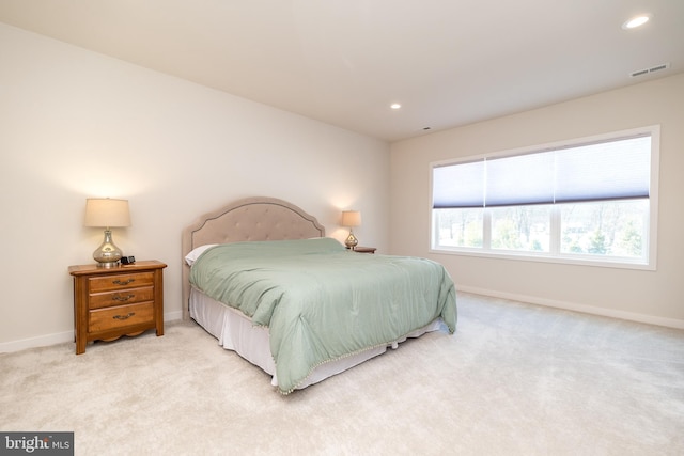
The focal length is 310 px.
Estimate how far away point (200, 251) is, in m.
3.26
